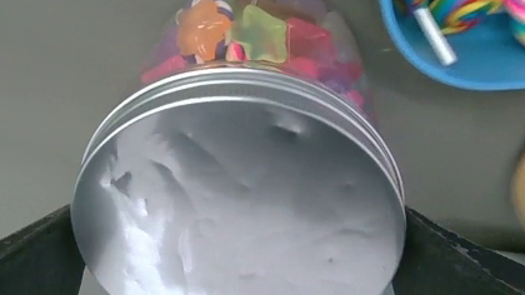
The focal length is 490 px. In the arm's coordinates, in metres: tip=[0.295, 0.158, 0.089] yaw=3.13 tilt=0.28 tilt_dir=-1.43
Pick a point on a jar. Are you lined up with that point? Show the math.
Jar: at (238, 200)
Where the gripper would land: (235, 214)
Error right in the picture ≈ 0.002 m
Error up in the picture ≈ 0.027 m
Picture right, in the arm's axes = (cos(yaw), sin(yaw)) = (cos(3.13), sin(3.13)) = (-1.000, 0.012)
Picture up, in the arm's axes = (-sin(yaw), cos(yaw)) = (-0.012, -1.000)
Move = error right · picture right + error up · picture up = 0.002 · (-1.000, 0.012) + 0.027 · (-0.012, -1.000) = (-0.002, -0.027) m
Target = tip + move = (0.295, 0.158) + (-0.002, -0.027) = (0.293, 0.131) m
Distance to move = √((-0.002)² + (-0.027)²) = 0.027 m
Lined up (within 0.02 m)? 0.027 ≥ 0.02, so no
